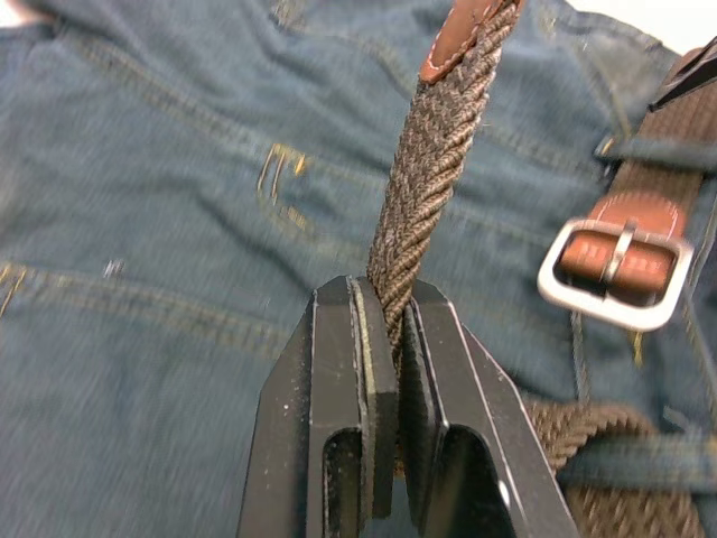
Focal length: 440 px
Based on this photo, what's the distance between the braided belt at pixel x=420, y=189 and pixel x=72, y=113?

It's about 22 cm.

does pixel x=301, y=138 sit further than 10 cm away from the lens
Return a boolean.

True

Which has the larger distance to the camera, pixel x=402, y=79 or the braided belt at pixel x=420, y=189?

The more distant is pixel x=402, y=79.

